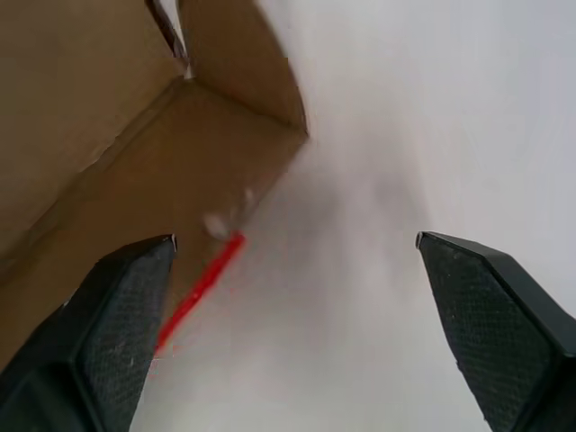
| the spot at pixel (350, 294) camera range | 12.3 cm |
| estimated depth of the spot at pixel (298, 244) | 13.0 cm |
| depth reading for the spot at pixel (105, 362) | 6.1 cm |
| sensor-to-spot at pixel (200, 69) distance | 13.0 cm |
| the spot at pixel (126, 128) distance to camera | 14.0 cm |
